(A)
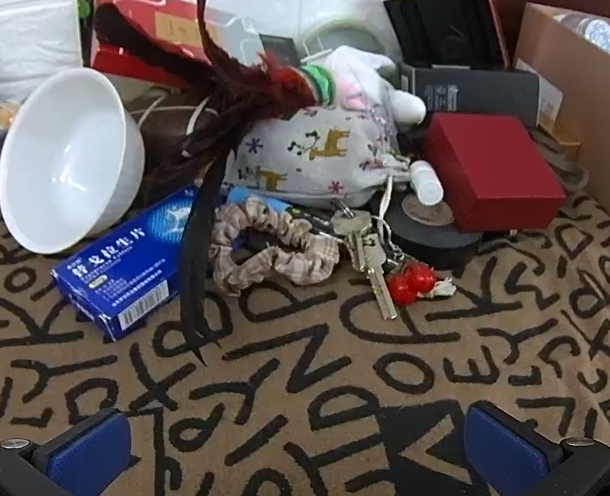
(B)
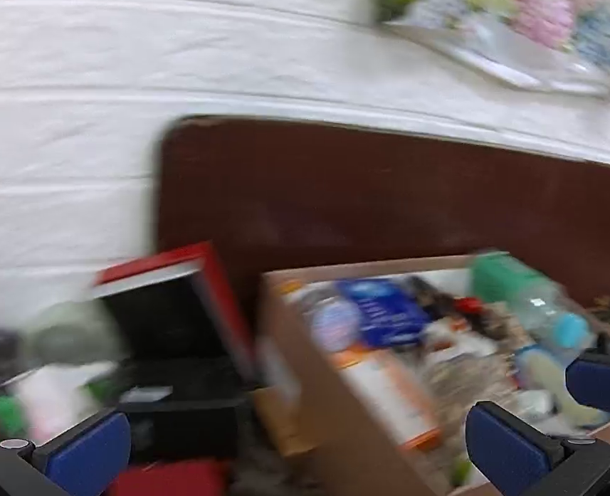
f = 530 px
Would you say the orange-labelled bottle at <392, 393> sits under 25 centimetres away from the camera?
nope

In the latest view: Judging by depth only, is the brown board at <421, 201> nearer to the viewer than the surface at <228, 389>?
nope

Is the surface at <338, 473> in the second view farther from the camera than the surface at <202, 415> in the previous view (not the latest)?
yep

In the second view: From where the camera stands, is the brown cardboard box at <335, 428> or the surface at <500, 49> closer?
the brown cardboard box at <335, 428>

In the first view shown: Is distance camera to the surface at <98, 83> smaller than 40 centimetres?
yep

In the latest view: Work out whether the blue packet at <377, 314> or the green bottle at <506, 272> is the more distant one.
the green bottle

